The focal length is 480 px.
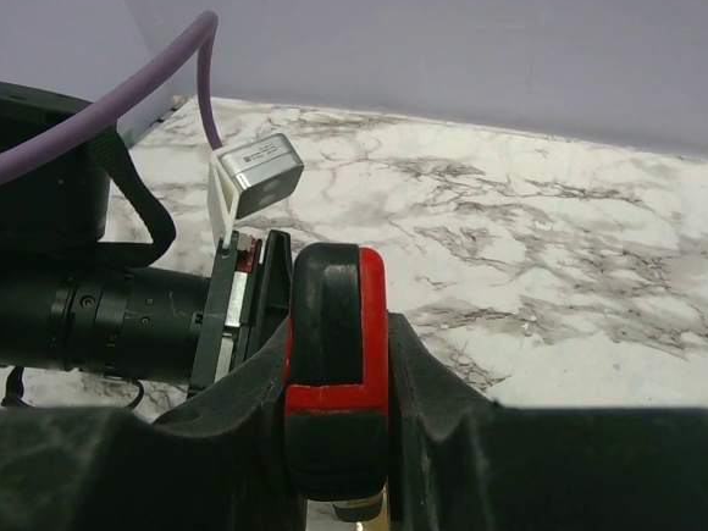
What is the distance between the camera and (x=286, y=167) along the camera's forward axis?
25.6 cm

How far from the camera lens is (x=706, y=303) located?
337 mm

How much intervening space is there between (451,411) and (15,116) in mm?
193

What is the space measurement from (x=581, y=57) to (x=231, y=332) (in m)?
0.41

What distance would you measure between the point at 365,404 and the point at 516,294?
1.032ft

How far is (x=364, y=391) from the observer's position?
0.08 m

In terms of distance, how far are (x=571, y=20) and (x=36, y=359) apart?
47.1 cm

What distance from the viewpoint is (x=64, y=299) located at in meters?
0.21

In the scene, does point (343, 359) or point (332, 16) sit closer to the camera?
point (343, 359)

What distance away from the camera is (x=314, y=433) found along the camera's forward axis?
0.08 metres

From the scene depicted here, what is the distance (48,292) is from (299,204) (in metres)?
0.30

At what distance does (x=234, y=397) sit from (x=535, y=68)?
1.582 ft

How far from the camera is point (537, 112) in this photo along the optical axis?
496 mm

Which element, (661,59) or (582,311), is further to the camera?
(661,59)

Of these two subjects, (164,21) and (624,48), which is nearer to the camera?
(624,48)

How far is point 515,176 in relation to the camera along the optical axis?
46.2 centimetres

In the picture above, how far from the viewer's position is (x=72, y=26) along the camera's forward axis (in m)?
0.58

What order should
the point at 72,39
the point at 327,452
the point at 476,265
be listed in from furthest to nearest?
the point at 72,39 → the point at 476,265 → the point at 327,452

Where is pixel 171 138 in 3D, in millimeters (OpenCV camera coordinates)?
(-233, -163, 618)

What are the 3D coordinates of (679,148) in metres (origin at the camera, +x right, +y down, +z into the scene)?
(0.319, -0.115, 0.452)

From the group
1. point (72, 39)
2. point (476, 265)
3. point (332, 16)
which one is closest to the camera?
point (476, 265)

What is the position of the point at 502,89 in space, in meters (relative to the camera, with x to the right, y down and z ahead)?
(0.156, -0.185, 0.496)

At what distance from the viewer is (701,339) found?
0.32 metres
